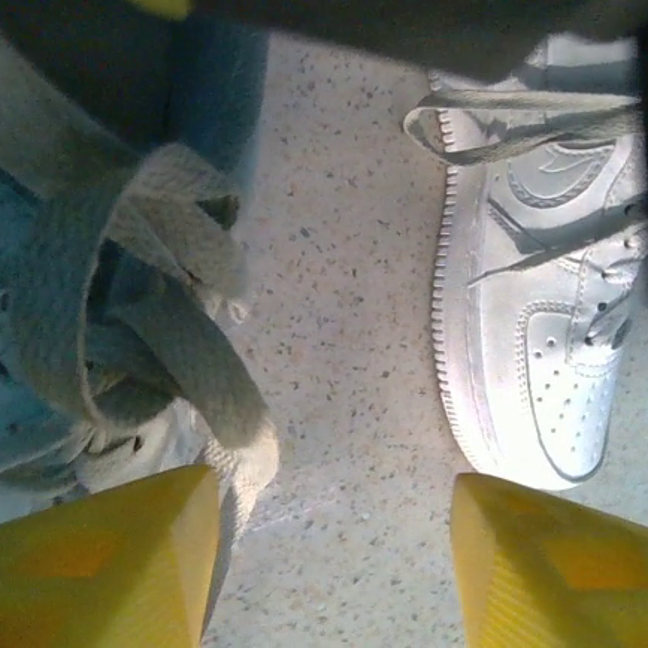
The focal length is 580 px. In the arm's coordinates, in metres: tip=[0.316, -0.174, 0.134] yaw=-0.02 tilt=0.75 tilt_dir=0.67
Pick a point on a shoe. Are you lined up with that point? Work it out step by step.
Shoe: pixel (544, 233)
Going straight down, the gripper lands at: (120, 385)
Offset right in the picture ~ 0.140 m
Offset up in the picture ~ 0.053 m
Picture right, in the arm's axes = (cos(yaw), sin(yaw)) = (cos(-0.02), sin(-0.02)) = (1.000, -0.020)
Picture up, in the arm's axes = (-sin(yaw), cos(yaw)) = (0.020, 1.000)
Move = offset right * picture right + offset up * picture up = 0.140 * (1.000, -0.020) + 0.053 * (0.020, 1.000) = (0.141, 0.050) m
Goal = tip + move = (0.316, -0.174) + (0.141, 0.050) = (0.457, -0.124) m
Length of the move = sqrt(0.141**2 + 0.050**2) = 0.150 m
Lined up (within 0.02 m)? 0.150 >= 0.02, so no
